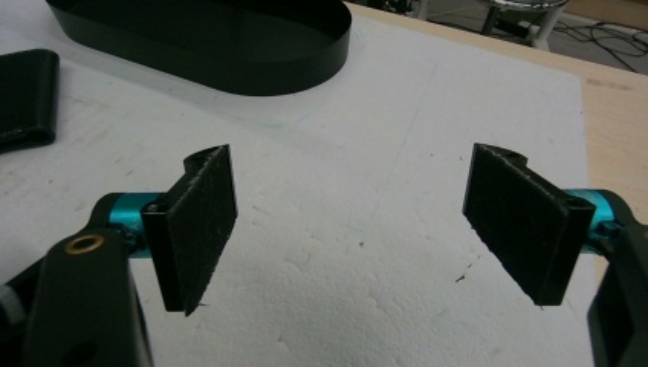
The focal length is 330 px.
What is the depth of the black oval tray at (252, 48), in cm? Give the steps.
Physical span ≈ 22.7 cm
Edges: (90, 47), (347, 47)
Span in pixels = 347 − 90 = 257 px
Depth = focal length × physical span ÷ span in pixels = 330 × 22.7 ÷ 257 = 29.1 cm
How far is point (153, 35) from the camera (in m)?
0.315
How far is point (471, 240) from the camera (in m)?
0.184
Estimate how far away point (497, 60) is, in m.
0.312
